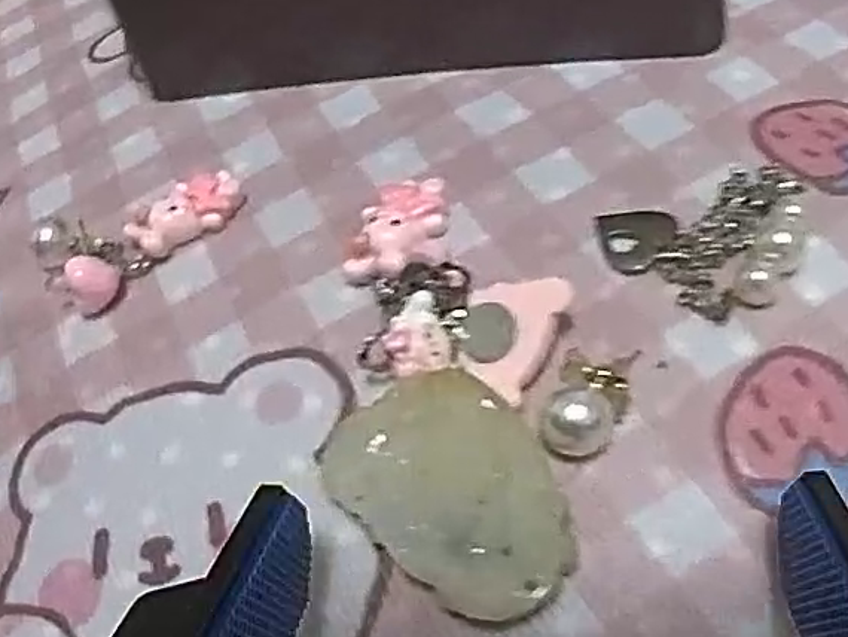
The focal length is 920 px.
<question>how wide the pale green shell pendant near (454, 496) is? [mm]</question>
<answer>29mm</answer>
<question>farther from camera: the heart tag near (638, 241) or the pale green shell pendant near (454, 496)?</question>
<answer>the heart tag</answer>
